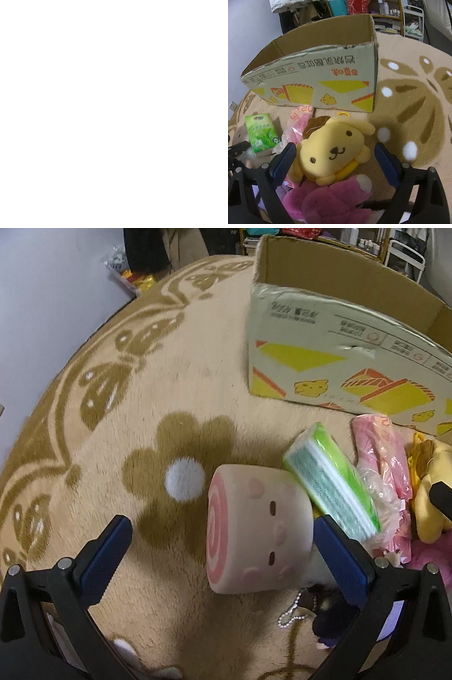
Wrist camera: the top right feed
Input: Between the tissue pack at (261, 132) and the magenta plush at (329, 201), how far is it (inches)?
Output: roughly 5.9 in
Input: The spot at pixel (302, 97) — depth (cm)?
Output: roughly 15.7 cm
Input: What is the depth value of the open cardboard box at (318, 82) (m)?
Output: roughly 0.118 m
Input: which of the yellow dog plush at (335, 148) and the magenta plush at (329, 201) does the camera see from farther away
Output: the yellow dog plush
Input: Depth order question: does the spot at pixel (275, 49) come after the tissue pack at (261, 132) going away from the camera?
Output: yep
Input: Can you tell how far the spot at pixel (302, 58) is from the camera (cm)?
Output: roughly 8.5 cm
